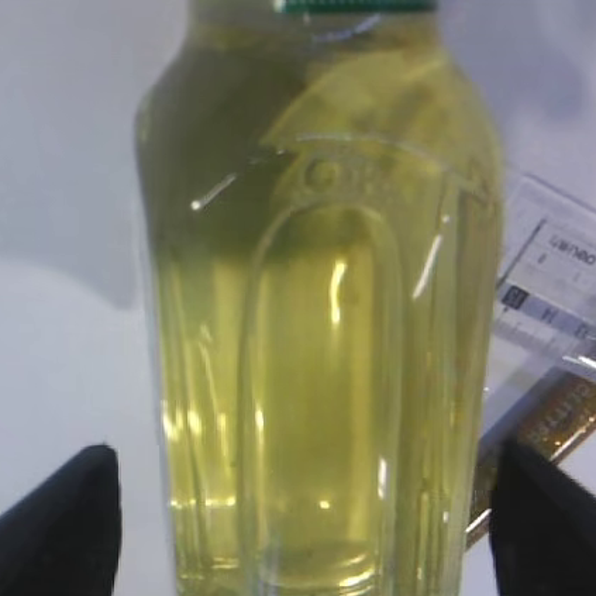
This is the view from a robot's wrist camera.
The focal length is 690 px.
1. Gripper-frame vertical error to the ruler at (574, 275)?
0.8 inches up
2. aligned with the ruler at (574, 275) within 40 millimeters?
Nope
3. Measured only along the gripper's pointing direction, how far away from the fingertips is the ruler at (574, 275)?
~2.2 inches
